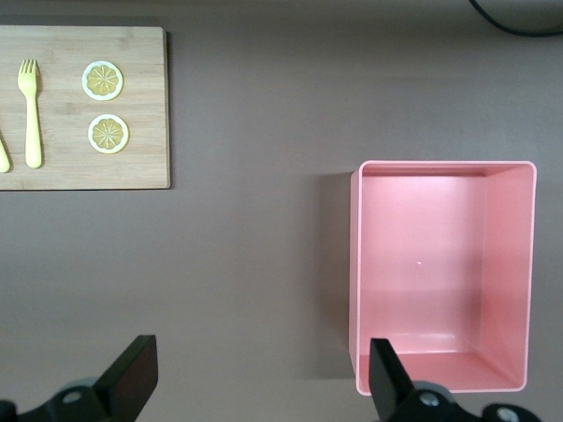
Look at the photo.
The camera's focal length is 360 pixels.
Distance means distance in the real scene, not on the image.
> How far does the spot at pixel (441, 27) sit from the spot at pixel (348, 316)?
Roughly 48.7 cm.
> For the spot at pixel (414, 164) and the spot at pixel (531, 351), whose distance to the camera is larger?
Farther: the spot at pixel (531, 351)
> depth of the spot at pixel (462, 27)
Somewhere near 56.5 cm.
